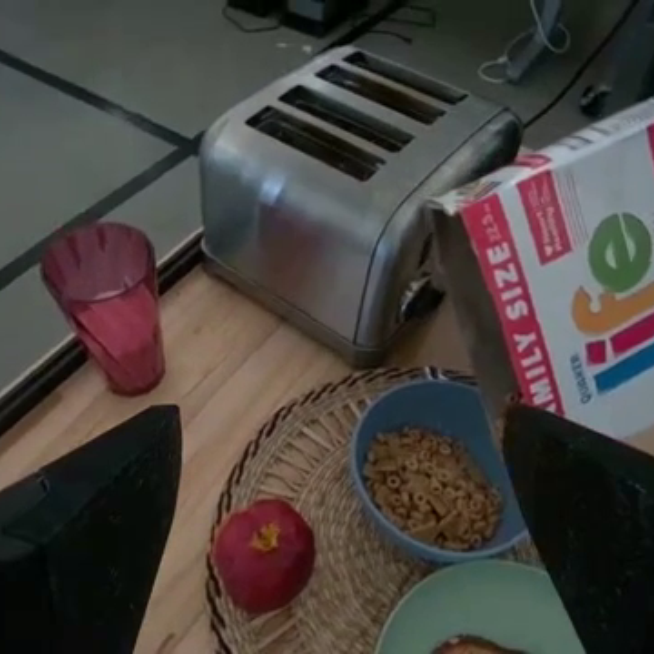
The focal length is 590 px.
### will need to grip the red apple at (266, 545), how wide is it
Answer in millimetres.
Roughly 69 millimetres.

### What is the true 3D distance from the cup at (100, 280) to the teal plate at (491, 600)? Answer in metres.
It comes to 0.397 metres.

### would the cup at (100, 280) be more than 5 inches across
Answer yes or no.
No

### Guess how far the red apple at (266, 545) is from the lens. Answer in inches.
That's 15.7 inches.

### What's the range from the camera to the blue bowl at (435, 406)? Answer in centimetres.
Maybe 50.1 centimetres.

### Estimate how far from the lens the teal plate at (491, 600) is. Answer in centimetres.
Approximately 44.5 centimetres.

